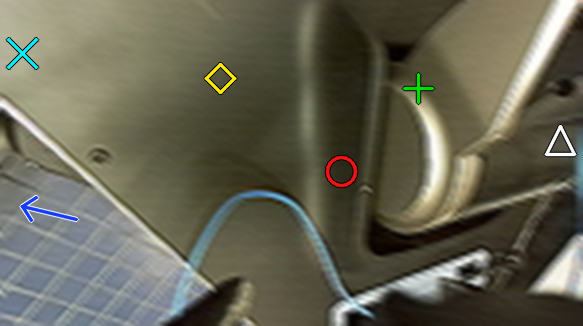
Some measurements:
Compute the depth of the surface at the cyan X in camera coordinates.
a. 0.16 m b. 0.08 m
a. 0.16 m
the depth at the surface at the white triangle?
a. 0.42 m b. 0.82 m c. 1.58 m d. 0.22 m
d. 0.22 m
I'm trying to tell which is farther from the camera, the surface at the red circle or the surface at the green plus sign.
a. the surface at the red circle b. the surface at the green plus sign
a. the surface at the red circle
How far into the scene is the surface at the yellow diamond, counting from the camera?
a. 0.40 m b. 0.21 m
b. 0.21 m
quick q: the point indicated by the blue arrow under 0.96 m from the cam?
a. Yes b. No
a. Yes
